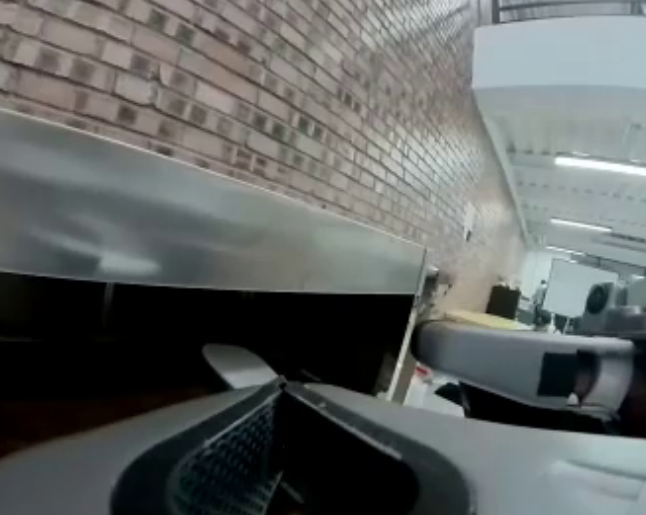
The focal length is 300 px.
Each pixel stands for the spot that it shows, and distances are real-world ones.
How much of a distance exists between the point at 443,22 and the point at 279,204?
2.250 metres

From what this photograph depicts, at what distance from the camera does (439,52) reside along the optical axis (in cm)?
163.9

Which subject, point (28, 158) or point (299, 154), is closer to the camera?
point (28, 158)

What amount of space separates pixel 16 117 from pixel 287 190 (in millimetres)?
838

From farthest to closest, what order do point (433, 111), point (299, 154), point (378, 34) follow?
point (433, 111) > point (378, 34) > point (299, 154)

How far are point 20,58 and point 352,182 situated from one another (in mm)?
1087

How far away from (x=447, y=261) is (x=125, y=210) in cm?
249.6

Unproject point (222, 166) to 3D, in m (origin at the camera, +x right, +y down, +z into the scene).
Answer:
(-0.257, -0.237, 0.719)

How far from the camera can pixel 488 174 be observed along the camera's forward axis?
3.045 meters

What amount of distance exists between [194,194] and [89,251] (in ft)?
0.234

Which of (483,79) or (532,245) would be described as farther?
(532,245)

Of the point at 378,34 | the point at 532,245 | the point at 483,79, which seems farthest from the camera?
the point at 532,245

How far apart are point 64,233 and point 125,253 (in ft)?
0.117

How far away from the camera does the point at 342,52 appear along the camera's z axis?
3.195 ft

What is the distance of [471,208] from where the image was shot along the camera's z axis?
8.677 feet

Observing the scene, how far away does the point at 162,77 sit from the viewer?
0.546 metres

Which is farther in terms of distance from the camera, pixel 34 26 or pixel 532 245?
pixel 532 245

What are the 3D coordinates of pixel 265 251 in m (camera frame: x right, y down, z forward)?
(-0.044, -0.004, 0.226)

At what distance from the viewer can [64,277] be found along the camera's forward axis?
0.398ft

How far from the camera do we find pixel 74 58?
39.2cm

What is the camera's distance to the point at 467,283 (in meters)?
3.099

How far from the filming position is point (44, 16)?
0.318 m

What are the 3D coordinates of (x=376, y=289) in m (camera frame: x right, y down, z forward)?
(0.070, 0.041, 0.390)
